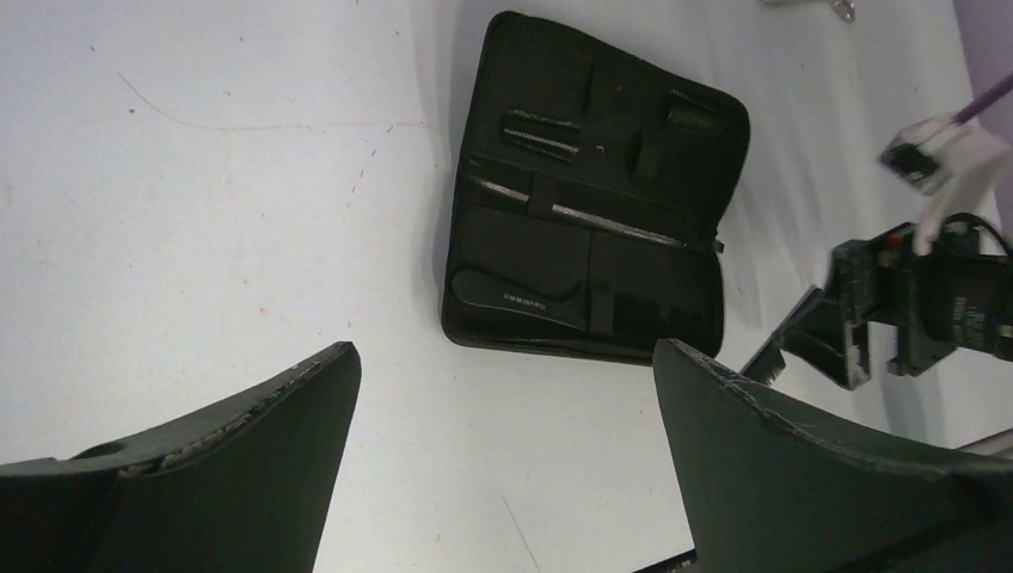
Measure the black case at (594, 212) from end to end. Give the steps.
Real size ~ 20.5 cm
Endpoints: (576, 356), (616, 49)
Size in pixels = sqrt((616 - 576)**2 + (356 - 49)**2) = 310 px
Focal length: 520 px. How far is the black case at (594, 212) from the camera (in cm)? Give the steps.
Depth = focal length * real size / size in pixels = 520 * 20.5 / 310 = 34.4 cm
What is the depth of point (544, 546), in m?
0.323
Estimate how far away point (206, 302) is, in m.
0.263
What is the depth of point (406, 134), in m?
0.318
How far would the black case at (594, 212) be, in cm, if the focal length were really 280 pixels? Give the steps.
Depth = focal length * real size / size in pixels = 280 * 20.5 / 310 = 18.5 cm
